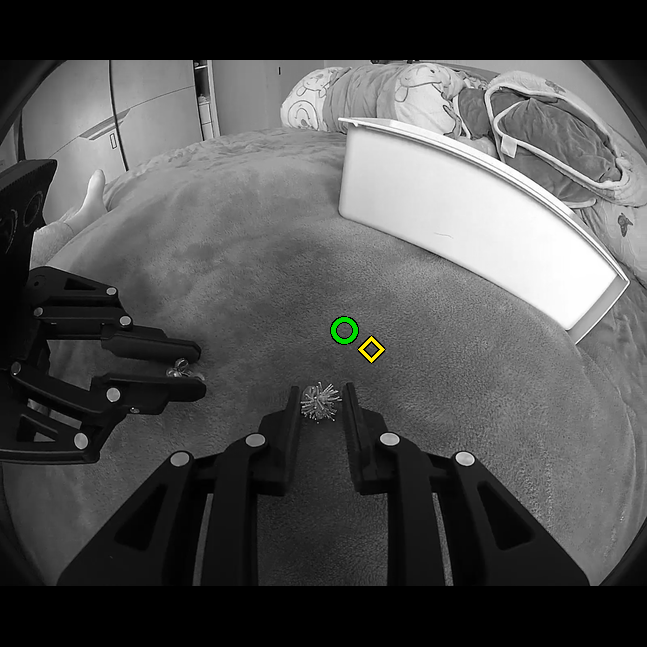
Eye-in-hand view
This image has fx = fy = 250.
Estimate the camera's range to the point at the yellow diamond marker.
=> approx. 143 mm
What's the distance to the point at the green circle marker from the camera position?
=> approx. 152 mm
